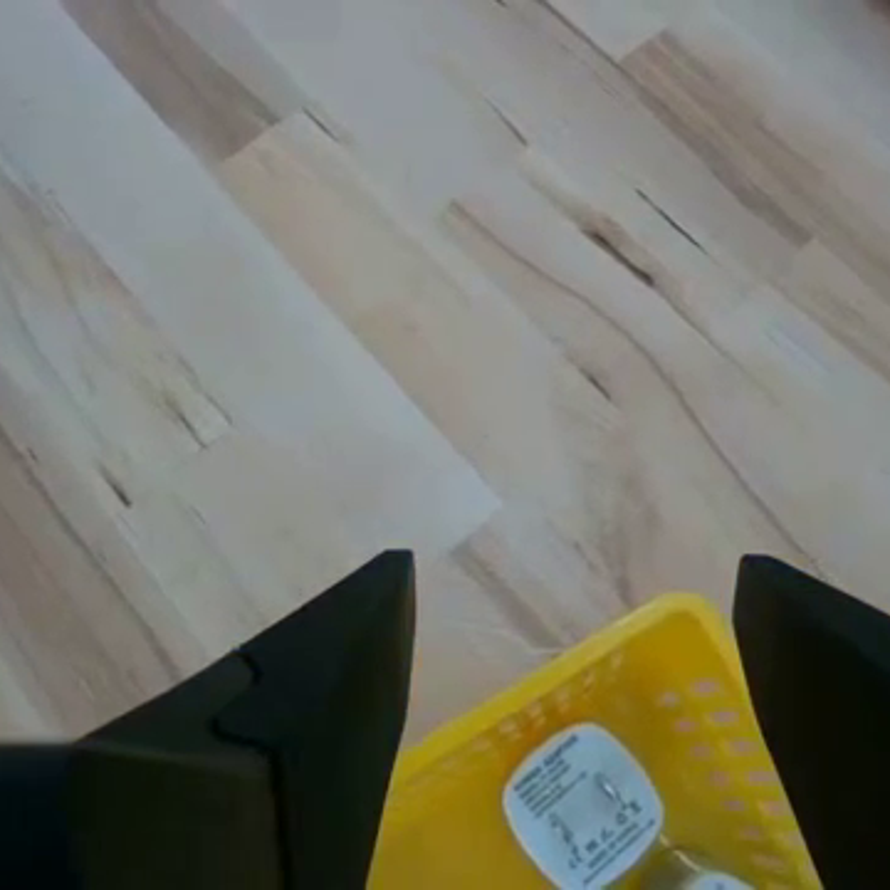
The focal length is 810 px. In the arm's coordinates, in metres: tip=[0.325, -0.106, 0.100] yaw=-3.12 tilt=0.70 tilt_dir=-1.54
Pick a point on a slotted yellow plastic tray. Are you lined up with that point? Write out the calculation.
Slotted yellow plastic tray: pixel (681, 651)
Going straight down, the gripper lands at: (547, 660)
Gap right in the image ≈ 0.027 m
Gap up in the image ≈ -0.002 m
Image right, in the arm's axes = (cos(yaw), sin(yaw)) = (cos(-3.12), sin(-3.12)) = (-1.000, -0.022)
Image up, in the arm's axes = (-sin(yaw), cos(yaw)) = (0.022, -1.000)
Move = gap right × image right + gap up × image up = 0.027 × (-1.000, -0.022) + (-0.002) × (0.022, -1.000) = (-0.027, 0.001) m
Goal = tip + move = (0.325, -0.106) + (-0.027, 0.001) = (0.298, -0.105) m
Length of the move = √((-0.027)² + 0.001²) = 0.027 m
Lined up (within 0.02 m)? 0.027 ≥ 0.02, so no
